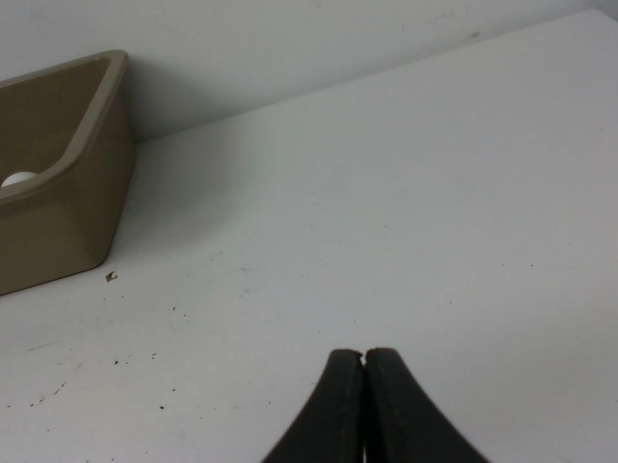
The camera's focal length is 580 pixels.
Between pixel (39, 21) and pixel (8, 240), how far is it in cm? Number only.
23
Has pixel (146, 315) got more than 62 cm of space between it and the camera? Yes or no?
No.
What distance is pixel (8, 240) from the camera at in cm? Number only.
39
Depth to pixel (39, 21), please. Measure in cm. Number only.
52
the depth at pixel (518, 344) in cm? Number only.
28
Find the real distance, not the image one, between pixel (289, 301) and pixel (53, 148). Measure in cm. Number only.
33
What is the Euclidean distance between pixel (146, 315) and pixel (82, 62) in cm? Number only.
26
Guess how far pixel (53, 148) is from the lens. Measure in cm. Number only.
56
